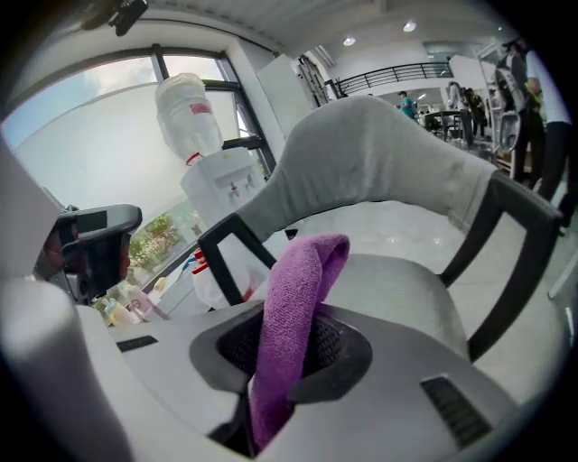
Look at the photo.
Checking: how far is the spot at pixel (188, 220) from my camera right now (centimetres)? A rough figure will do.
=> 115
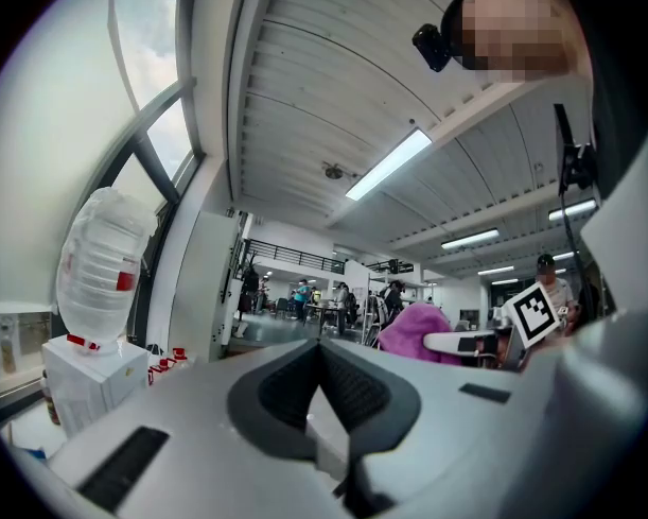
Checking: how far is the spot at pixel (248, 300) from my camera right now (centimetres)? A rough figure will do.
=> 291
